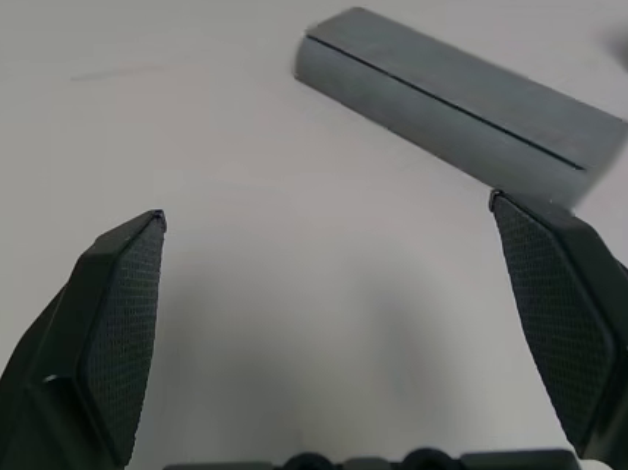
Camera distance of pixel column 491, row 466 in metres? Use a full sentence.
Pixel column 491, row 466 has a depth from the camera of 0.065 m.
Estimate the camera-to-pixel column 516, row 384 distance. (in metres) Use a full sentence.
The z-distance from the camera to pixel column 516, row 384 is 0.200 m.
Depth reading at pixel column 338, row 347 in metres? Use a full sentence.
Relative to the camera, pixel column 338, row 347 sits at a depth of 0.205 m.
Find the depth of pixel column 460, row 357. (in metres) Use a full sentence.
The z-distance from the camera to pixel column 460, row 357 is 0.205 m.
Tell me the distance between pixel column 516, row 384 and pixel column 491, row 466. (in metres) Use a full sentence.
Pixel column 491, row 466 lies at a distance from pixel column 516, row 384 of about 0.145 m.
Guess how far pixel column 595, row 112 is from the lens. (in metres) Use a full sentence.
Pixel column 595, row 112 has a depth from the camera of 0.261 m.
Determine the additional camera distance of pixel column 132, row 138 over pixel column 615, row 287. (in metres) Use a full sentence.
Subtracting the depth of pixel column 615, row 287 from that of pixel column 132, row 138 gives 0.184 m.
